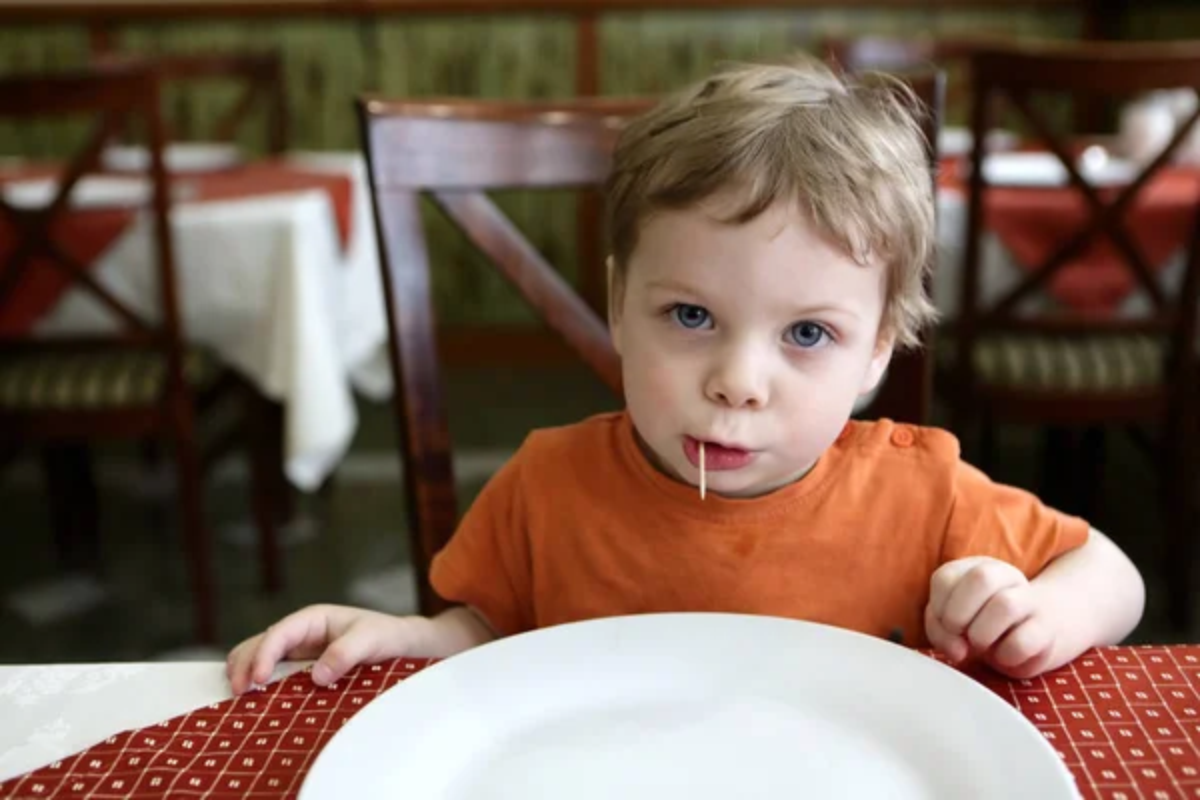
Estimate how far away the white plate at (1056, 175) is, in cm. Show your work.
Opposite edges: (982, 168), (1138, 169)
True span ≈ 29.3 cm
Span in the image = √((1138 − 982)² + (169 − 168)²) = 156 px
Focal length ≈ 1210 px
Depth = focal length × true span / span in the image = 1210 × 29.3 / 156 = 227.3 cm
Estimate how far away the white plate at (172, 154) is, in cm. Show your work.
Opposite edges: (100, 157), (242, 157)
True span ≈ 31.8 cm
Span in the image = 242 − 100 = 142 px
Depth = focal length × true span / span in the image = 1210 × 31.8 / 142 = 271.0 cm
